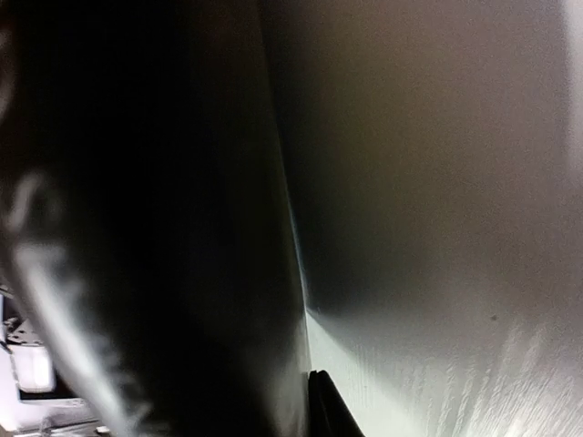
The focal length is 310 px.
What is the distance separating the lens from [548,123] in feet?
0.127

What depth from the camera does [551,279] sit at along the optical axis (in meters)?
0.045

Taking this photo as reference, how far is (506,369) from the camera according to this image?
0.193 feet

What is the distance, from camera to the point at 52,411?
0.632 meters

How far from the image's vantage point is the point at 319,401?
0.070 metres

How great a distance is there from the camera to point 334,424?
0.060m

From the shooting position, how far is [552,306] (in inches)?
1.80
